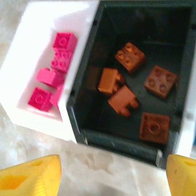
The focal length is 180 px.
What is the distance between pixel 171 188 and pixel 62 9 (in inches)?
9.98

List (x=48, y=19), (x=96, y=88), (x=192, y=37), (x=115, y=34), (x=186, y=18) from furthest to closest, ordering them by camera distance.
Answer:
(x=48, y=19) > (x=115, y=34) > (x=96, y=88) > (x=186, y=18) > (x=192, y=37)

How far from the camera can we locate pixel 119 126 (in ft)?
0.808

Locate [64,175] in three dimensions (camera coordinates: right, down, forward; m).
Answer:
(-0.049, 0.115, 0.263)

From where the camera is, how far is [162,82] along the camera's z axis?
0.716 feet

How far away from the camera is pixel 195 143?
0.582ft

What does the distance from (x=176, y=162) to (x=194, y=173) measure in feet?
0.038

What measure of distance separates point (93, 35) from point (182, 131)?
142 mm

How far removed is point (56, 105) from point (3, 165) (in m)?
0.154

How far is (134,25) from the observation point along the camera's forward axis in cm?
23.0

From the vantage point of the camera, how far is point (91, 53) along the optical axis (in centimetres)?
20.7

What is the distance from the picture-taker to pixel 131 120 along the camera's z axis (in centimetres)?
24.1

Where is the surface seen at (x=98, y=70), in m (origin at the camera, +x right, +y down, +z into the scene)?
(0.001, -0.036, 0.229)

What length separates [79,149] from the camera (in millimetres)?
265

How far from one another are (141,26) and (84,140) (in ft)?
0.542

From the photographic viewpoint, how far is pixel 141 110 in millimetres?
239

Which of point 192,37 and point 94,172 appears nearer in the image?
point 192,37

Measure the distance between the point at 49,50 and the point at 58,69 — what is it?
0.047 metres

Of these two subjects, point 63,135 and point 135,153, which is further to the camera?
point 63,135

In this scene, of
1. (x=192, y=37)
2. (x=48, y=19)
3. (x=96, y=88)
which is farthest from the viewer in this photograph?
(x=48, y=19)

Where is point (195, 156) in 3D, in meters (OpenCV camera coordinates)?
(0.116, 0.071, 0.201)

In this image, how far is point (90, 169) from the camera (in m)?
0.250

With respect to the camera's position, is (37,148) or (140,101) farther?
(37,148)
